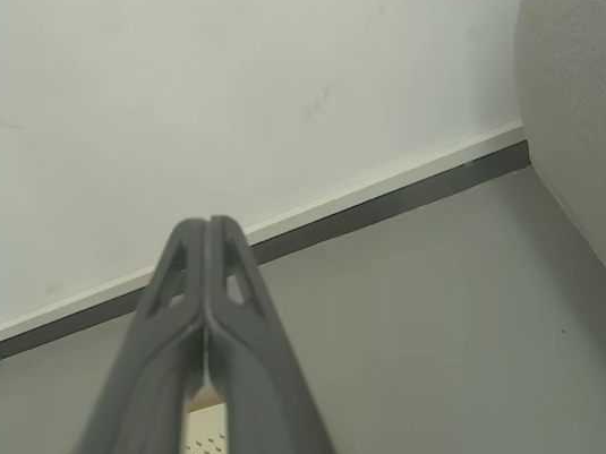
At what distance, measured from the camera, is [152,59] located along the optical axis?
604mm

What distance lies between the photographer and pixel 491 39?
0.64 metres

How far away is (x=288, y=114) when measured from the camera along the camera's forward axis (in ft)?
2.19

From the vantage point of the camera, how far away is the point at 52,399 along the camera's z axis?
30.54 inches

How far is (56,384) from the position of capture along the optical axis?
2.616ft

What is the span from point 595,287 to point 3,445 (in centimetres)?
77.7

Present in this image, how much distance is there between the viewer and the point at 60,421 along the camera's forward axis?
74.3 cm

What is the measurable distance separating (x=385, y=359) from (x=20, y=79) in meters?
0.52

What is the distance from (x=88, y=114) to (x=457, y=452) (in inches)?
21.00

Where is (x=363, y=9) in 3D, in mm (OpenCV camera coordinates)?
(63, -232, 601)

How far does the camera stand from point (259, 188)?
28.71 inches

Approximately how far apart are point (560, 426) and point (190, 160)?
48.0 cm

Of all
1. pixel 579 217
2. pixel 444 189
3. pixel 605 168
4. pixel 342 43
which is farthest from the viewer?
pixel 444 189

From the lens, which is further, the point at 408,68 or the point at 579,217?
the point at 408,68

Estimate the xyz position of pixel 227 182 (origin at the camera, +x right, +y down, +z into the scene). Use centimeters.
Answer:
(-10.0, -5.8, 71.7)

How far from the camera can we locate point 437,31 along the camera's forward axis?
0.63 metres

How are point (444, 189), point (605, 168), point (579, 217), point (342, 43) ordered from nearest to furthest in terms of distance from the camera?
point (605, 168) < point (579, 217) < point (342, 43) < point (444, 189)

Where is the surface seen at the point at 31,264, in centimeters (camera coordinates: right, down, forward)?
(-39.7, 5.5, 76.6)

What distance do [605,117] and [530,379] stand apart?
269mm

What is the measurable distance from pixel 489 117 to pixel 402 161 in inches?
4.42

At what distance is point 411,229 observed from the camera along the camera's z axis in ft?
2.44

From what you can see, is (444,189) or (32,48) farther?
(444,189)

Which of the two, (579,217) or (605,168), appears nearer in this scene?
(605,168)
